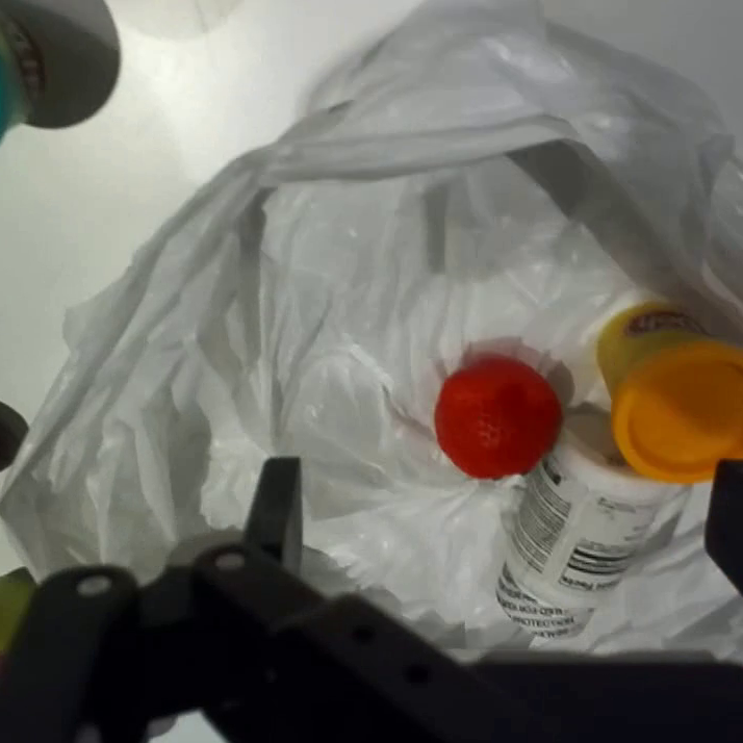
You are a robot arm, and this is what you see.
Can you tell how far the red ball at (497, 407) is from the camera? Roughly 26.6 cm
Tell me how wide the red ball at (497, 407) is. Roughly 4.4 cm
